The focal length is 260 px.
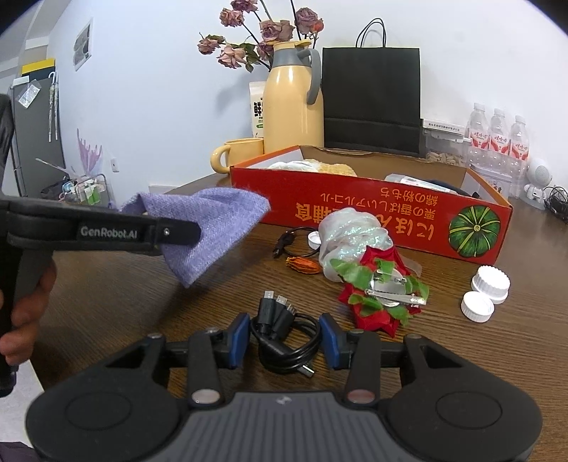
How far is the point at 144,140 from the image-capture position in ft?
3.63

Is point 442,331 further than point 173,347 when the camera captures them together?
Yes

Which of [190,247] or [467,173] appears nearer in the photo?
[190,247]

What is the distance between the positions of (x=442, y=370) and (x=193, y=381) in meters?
0.07

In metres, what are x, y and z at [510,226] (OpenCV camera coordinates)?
(0.385, -0.052, 0.325)

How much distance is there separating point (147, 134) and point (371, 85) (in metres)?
1.07

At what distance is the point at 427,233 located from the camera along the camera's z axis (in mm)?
243

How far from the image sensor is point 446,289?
0.20m

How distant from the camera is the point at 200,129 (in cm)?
93.0

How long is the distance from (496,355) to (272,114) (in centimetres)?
56.4

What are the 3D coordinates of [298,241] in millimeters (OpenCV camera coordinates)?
(15, -16, 284)

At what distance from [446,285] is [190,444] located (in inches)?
9.19

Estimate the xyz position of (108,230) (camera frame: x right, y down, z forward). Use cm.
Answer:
(-8.5, -1.3, 10.7)

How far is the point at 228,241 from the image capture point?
0.20 metres

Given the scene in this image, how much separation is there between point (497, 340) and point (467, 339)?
0.099 feet

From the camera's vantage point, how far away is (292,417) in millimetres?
49

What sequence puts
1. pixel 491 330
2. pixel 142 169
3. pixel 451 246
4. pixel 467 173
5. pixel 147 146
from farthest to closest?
pixel 142 169
pixel 147 146
pixel 467 173
pixel 451 246
pixel 491 330

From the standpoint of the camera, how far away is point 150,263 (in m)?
0.26

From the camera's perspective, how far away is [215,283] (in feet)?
0.74

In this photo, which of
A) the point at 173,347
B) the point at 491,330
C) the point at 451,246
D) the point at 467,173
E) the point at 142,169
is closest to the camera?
the point at 173,347

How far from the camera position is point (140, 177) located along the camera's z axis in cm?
124.3

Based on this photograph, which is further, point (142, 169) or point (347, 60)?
point (142, 169)

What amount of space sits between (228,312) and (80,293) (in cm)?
17.2
